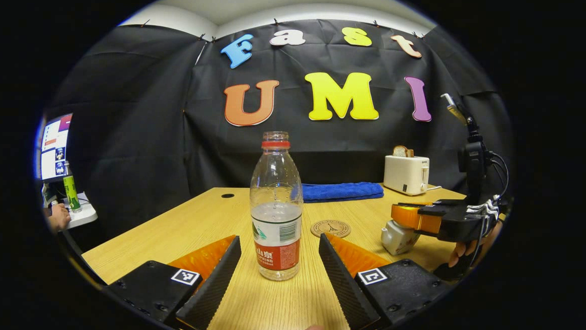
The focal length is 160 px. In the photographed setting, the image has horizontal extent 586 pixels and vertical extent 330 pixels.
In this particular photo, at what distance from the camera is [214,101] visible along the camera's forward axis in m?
0.699

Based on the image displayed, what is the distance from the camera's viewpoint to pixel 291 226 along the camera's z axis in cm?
15.5

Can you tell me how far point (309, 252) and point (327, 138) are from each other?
1.829ft

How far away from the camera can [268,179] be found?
5.91 inches

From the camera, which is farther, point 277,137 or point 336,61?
point 336,61

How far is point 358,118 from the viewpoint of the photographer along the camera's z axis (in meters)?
0.688

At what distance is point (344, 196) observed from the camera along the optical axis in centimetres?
50.5

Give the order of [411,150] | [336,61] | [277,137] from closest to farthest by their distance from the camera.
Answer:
[277,137], [411,150], [336,61]

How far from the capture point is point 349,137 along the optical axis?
693 millimetres

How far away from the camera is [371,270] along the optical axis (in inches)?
2.64

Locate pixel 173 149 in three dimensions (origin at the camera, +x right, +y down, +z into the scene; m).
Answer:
(-0.593, -0.094, 0.644)

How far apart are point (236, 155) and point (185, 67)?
0.739m

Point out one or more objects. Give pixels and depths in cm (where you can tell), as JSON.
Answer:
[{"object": "squat white ceramic teapot", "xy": [398, 238], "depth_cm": 19.0}, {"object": "clear plastic water bottle", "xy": [276, 208]}, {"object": "light wooden table", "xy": [163, 236], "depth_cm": 23.4}]

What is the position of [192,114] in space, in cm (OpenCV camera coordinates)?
(-52.5, -31.3, 68.9)

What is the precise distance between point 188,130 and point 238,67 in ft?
1.550

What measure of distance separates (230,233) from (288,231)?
21.8 cm

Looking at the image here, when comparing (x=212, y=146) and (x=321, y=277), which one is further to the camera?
(x=212, y=146)

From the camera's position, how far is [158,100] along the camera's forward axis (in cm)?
53.6
